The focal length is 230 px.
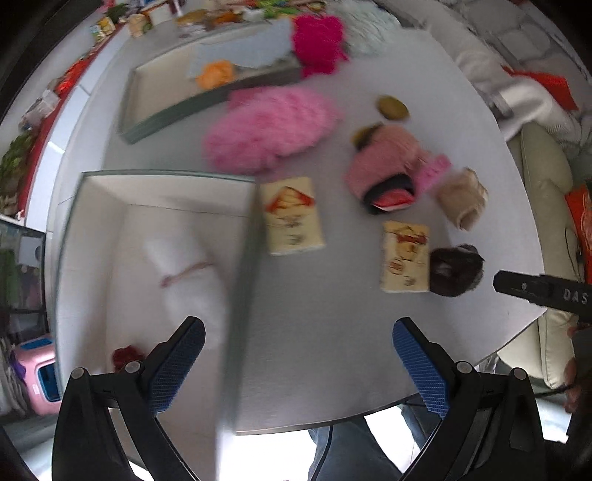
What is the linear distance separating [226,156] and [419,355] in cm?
22.8

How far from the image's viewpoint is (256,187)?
161 mm

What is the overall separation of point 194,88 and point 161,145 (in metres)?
0.116

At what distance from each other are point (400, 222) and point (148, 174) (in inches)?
10.07

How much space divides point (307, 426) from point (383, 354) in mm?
126

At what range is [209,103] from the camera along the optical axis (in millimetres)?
262

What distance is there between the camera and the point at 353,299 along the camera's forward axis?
238 mm

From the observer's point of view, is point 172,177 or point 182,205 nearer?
point 172,177

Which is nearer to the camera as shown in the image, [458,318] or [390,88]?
[458,318]

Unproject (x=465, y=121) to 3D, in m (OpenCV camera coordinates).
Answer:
(0.315, -0.250, 0.287)

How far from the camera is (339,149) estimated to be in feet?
0.865

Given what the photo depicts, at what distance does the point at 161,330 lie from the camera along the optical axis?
0.222m

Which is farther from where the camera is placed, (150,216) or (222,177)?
(150,216)

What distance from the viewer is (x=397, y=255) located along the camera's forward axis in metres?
0.224

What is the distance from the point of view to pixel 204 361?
0.220m

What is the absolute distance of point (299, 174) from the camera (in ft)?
0.844

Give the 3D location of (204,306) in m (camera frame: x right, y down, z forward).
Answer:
(-0.084, 0.047, 0.190)

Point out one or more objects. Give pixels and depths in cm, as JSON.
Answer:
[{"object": "white fluffy roll", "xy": [191, 278], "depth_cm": 19.3}, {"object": "pink knitted hat", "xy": [389, 167], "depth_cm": 20.6}, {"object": "dark red flower", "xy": [124, 357], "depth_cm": 18.5}, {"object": "white open box", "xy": [159, 180], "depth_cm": 16.7}, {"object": "shallow tray", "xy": [167, 111], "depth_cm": 23.7}, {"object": "dark knit", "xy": [455, 270], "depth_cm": 19.3}]
